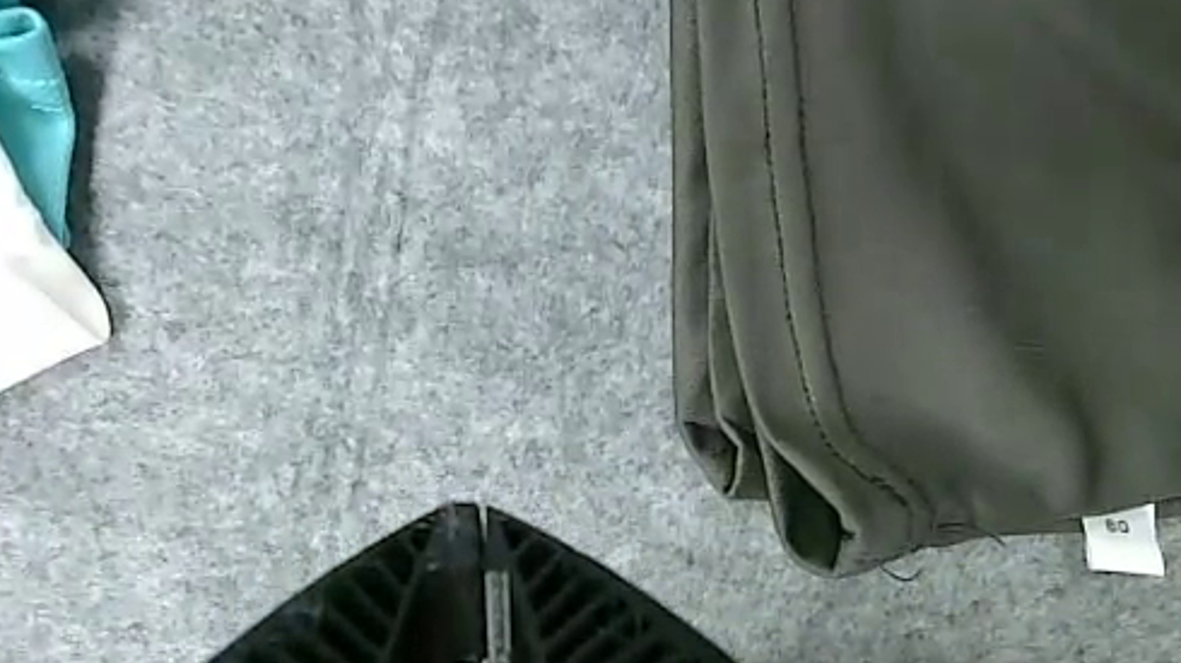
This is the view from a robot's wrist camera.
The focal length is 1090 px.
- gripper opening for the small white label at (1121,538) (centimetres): 1.4
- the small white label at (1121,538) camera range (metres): 0.230
